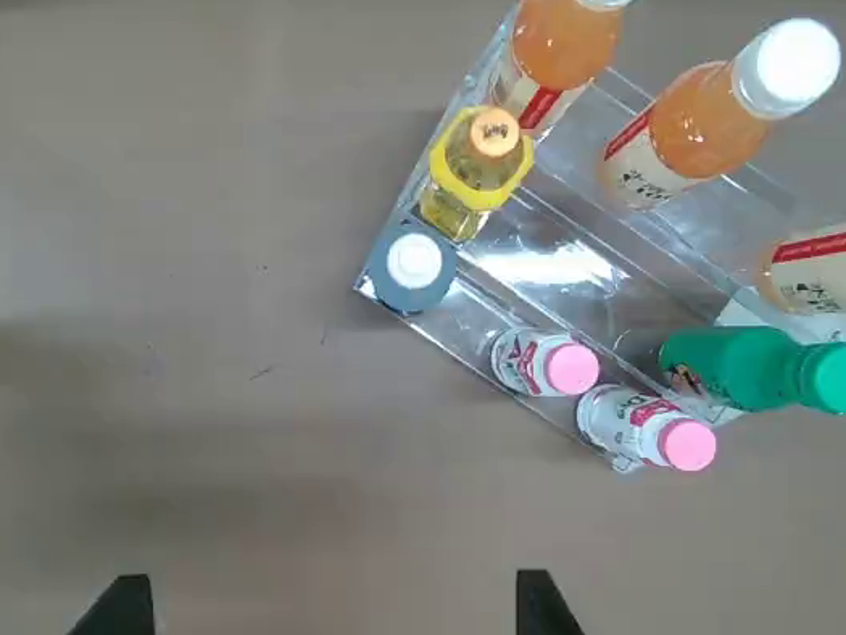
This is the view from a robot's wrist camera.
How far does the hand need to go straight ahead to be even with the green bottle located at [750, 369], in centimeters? 28.9 cm
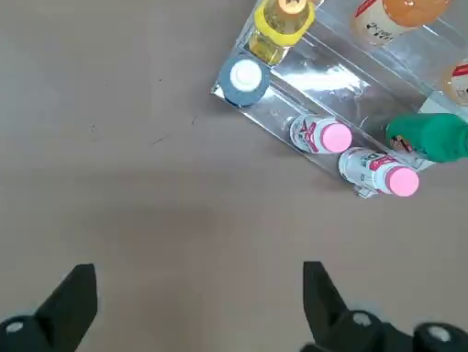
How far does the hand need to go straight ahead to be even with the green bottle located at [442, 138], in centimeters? 28.2 cm
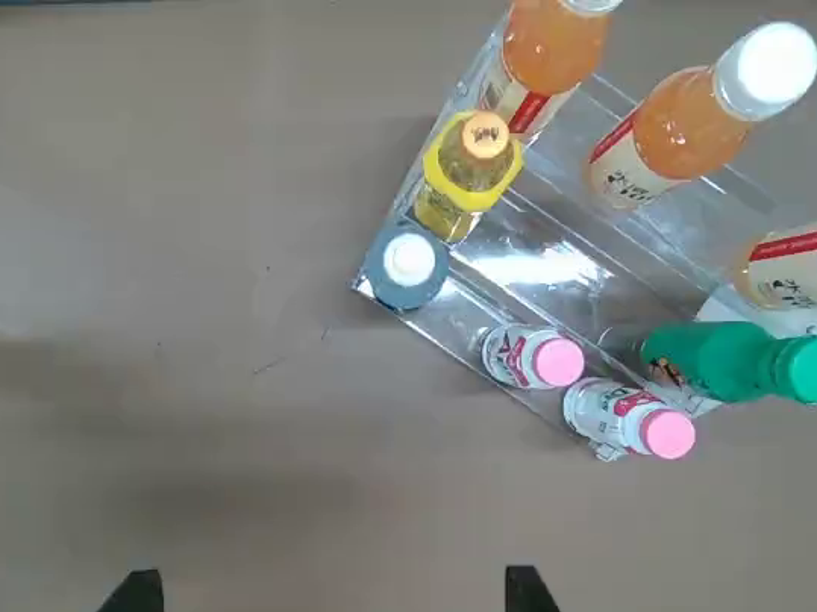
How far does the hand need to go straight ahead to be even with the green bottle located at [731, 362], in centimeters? 28.5 cm
